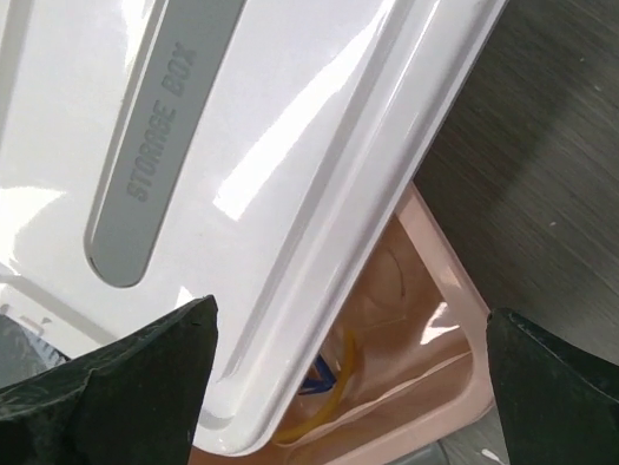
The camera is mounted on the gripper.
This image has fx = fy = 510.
the lid at x=205, y=107 forward separation from fingertips along the tool axis: 4.2 in
the lid at x=205, y=107 left-right relation to gripper: left
